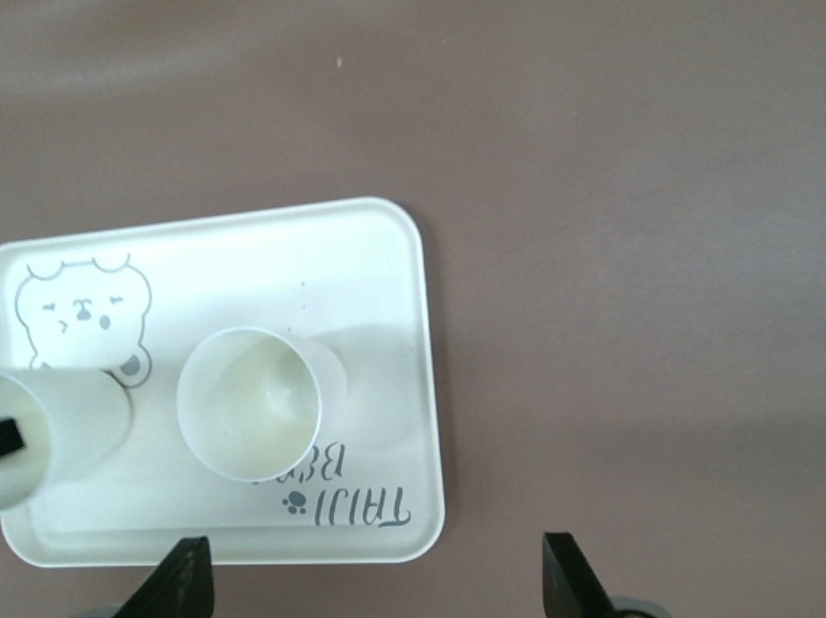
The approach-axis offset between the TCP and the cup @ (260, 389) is 197 mm.
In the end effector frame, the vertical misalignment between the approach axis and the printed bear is 55 mm up.
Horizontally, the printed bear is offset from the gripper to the left.
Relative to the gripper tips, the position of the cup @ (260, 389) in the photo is higher.
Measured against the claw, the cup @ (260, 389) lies left.
